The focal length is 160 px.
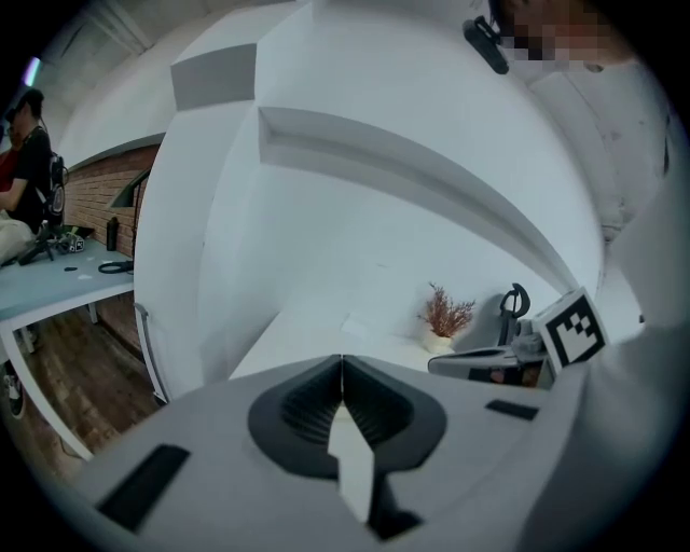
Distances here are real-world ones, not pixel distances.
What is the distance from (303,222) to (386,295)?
1.454ft

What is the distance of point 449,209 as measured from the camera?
2.089 ft

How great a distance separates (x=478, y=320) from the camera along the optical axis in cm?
74.4

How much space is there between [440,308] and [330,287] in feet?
1.516

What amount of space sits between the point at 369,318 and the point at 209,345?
0.651 meters

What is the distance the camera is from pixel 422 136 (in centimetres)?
43.0

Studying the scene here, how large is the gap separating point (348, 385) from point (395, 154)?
2.402 feet

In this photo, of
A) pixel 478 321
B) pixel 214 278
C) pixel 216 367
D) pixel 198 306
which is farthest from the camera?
pixel 478 321

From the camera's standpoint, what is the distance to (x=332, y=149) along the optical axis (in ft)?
1.821

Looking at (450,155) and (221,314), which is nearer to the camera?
(450,155)

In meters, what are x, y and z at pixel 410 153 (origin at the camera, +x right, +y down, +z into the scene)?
(0.245, -0.458, 0.503)

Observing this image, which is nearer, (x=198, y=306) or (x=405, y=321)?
(x=198, y=306)

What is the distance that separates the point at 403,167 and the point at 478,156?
1.049 feet

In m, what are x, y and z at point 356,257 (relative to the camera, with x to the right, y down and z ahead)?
(0.045, -0.072, 0.628)

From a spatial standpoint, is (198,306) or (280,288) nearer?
(198,306)

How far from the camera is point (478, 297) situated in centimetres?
72.0

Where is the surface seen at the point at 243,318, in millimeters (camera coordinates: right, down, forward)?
(-436, 185, 621)

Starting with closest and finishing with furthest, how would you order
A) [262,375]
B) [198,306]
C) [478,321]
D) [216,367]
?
[262,375], [198,306], [216,367], [478,321]

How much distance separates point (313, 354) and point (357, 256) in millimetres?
384

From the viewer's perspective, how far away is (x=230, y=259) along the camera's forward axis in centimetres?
54.8

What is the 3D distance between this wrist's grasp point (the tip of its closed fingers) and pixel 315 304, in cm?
54.9

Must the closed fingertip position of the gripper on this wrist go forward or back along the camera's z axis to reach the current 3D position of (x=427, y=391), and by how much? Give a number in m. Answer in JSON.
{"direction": "back", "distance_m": 0.053}

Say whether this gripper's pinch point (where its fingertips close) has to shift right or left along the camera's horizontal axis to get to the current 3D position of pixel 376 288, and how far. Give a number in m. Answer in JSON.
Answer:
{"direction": "right", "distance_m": 0.122}

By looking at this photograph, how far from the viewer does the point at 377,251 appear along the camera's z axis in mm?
633

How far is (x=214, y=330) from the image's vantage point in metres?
0.513

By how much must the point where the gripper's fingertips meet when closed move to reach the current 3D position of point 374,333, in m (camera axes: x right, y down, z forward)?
(0.120, 0.197, 0.561)

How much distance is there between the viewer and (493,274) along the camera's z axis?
2.338ft
